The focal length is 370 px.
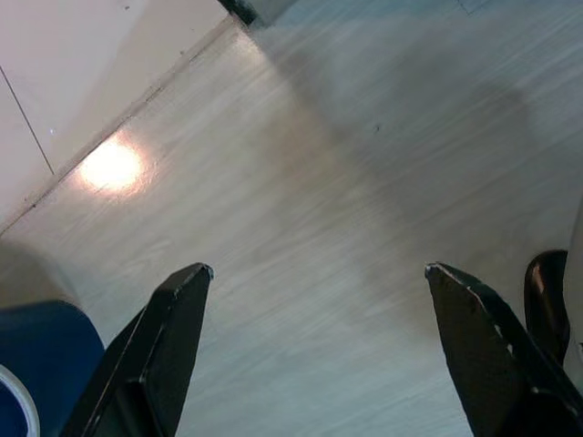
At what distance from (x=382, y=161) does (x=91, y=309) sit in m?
0.542

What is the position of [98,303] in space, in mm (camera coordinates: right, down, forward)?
(-332, 147, 634)

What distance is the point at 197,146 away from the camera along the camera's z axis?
0.560 metres

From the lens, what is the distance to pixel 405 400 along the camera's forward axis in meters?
0.538

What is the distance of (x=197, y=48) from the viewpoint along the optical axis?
54.3 cm

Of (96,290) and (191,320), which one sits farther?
(96,290)

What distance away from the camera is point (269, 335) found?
57.8 centimetres

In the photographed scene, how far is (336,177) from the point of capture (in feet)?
1.701

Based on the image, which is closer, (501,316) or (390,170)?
(501,316)

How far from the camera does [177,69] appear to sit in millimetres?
555

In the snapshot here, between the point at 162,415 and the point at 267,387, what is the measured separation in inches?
22.26

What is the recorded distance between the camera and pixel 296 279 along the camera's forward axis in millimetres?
561

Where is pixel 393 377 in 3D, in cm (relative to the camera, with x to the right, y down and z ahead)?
(14.7, 23.3, 53.9)

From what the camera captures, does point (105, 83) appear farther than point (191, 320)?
Yes

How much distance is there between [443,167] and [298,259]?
0.782ft

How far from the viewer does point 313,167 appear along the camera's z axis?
524 millimetres

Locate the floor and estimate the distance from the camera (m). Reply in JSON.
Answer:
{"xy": [112, 167], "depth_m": 0.602}

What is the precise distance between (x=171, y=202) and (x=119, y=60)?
0.237m
